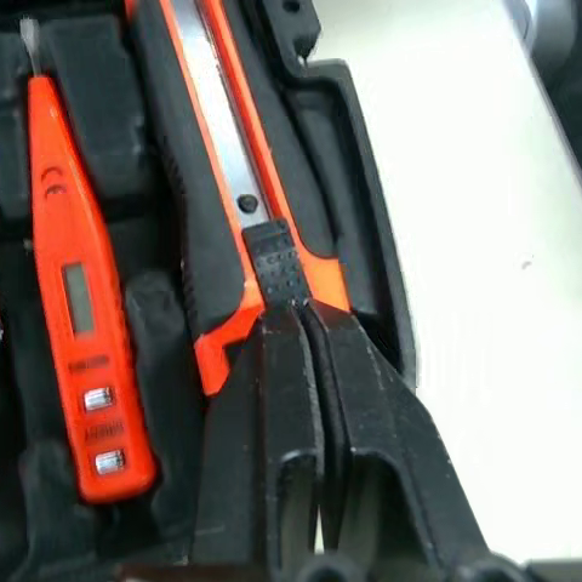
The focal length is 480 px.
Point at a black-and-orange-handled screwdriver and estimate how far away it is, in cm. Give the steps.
Pixel: (73, 251)
Opposite edges: (37, 266), (112, 251)
Apparent span = √((112 - 37)² + (266 - 251)²) = 76 px
Real span ≈ 1.7 cm
Distance = focal length × real span / apparent span = 480 × 1.7 / 76 = 10.7 cm
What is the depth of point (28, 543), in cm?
9.8
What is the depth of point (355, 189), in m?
0.12
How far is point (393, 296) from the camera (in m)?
0.11
